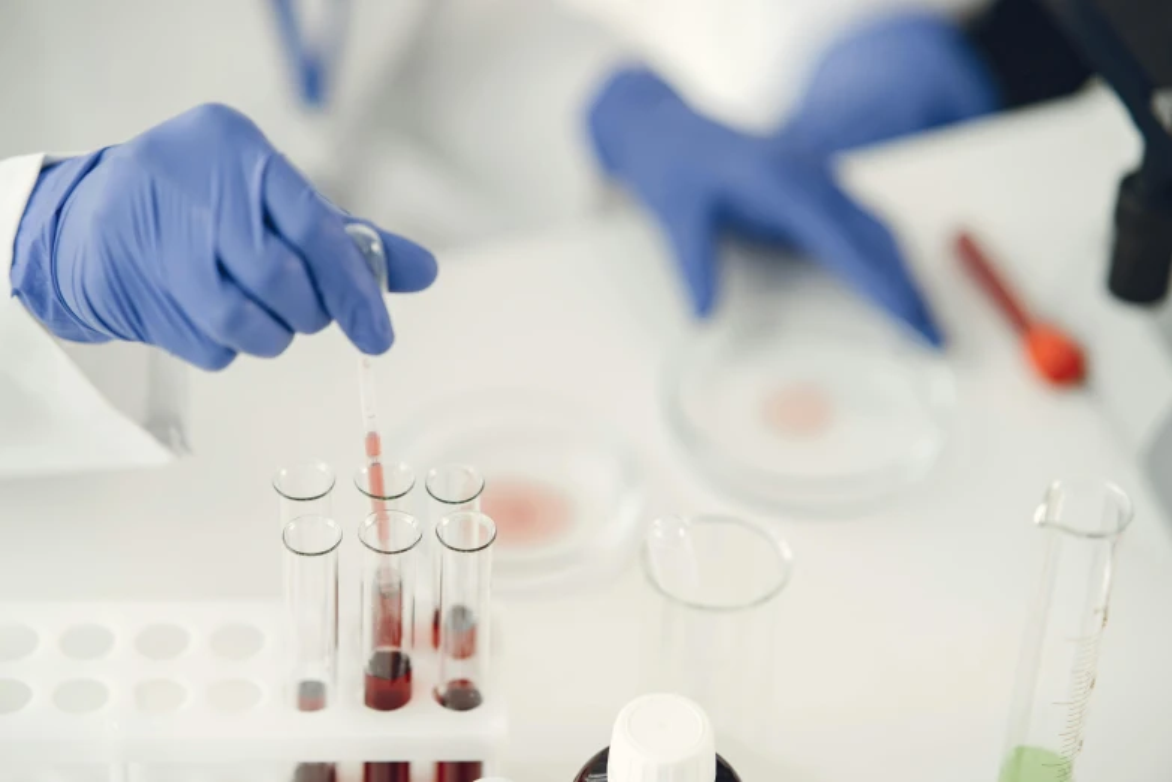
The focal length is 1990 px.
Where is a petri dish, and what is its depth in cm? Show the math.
Location: (810, 409)
Endpoints: (666, 400), (948, 418)
Size in pixels = sqrt((948 - 666)^2 + (418 - 400)^2) = 283 px
Physical size ≈ 11.1 cm
Depth = focal length * physical size / size in pixels = 1990 * 11.1 / 283 = 78.1 cm
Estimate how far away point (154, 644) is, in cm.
60.7
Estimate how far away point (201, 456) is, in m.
0.74
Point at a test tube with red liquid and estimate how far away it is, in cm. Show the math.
Location: (443, 504)
Endpoints: (431, 646), (455, 465)
Size in pixels = sqrt((455 - 431)^2 + (646 - 465)^2) = 183 px
Physical size ≈ 5.5 cm
Depth = focal length * physical size / size in pixels = 1990 * 5.5 / 183 = 59.8 cm
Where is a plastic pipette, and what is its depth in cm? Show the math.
Location: (367, 367)
Endpoints: (367, 226), (382, 535)
Size in pixels = sqrt((382 - 367)^2 + (535 - 226)^2) = 309 px
Physical size ≈ 9.5 cm
Depth = focal length * physical size / size in pixels = 1990 * 9.5 / 309 = 61.2 cm
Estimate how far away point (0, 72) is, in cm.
94.3
